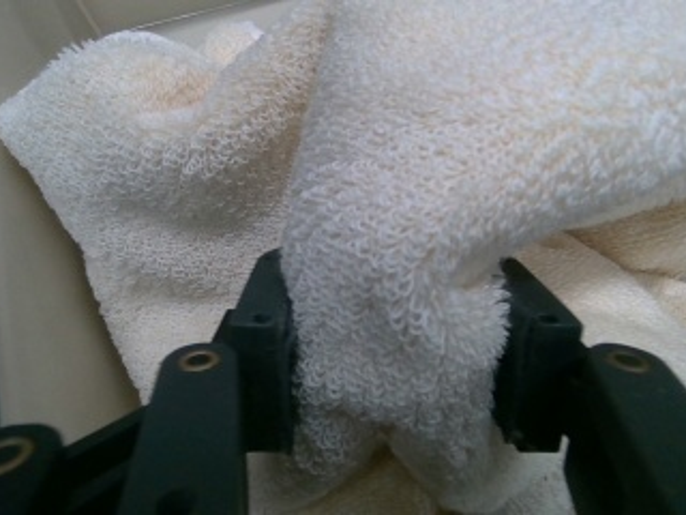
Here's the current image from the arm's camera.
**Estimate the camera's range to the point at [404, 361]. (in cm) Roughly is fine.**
The camera sees the point at [404, 361] at a depth of 7 cm.

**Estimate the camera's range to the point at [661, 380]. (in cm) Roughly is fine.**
The camera sees the point at [661, 380] at a depth of 6 cm.

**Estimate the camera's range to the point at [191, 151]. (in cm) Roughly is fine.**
The camera sees the point at [191, 151] at a depth of 11 cm.

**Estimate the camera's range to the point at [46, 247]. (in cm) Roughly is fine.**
The camera sees the point at [46, 247] at a depth of 12 cm.

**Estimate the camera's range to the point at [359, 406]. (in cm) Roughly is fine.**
The camera sees the point at [359, 406] at a depth of 8 cm.

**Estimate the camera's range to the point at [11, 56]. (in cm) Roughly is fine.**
The camera sees the point at [11, 56] at a depth of 14 cm.

